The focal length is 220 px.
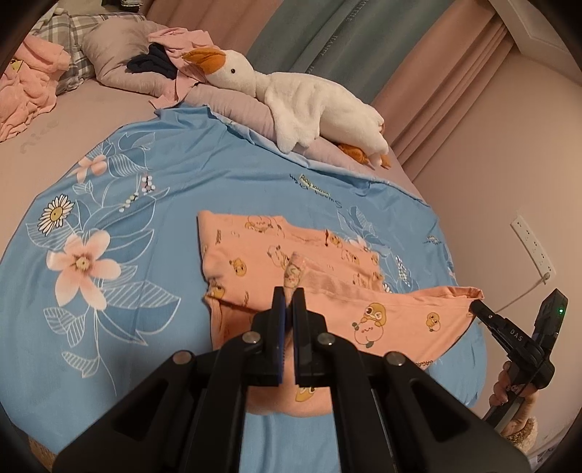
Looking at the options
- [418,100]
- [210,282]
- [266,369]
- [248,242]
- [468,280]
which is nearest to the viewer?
[266,369]

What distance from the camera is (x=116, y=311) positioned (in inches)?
6.63

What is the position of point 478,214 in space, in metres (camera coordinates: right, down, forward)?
(1.202, -0.150, 1.060)

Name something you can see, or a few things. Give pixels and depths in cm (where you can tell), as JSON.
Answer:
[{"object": "small orange garment", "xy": [255, 251], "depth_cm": 30.6}, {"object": "white plush goose", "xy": [301, 98], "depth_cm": 58.7}, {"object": "blue floral bedsheet", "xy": [109, 218], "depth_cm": 22.2}, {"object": "socket", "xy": [533, 243]}]

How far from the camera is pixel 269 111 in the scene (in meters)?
0.583

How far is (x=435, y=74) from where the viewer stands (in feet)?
3.197

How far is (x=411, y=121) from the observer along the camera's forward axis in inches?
50.19

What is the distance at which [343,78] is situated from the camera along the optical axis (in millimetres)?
1076

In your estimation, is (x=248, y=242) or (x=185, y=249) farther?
(x=248, y=242)

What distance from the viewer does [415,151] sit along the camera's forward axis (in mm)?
1461

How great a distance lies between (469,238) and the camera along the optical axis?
1093 mm

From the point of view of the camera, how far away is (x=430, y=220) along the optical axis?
842mm

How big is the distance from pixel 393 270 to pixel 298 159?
396mm

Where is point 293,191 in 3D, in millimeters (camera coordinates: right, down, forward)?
(2, -104, 495)

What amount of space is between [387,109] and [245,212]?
1.361m

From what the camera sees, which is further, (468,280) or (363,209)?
(468,280)

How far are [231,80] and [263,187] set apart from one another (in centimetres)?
40.1

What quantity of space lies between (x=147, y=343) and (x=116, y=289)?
69 millimetres
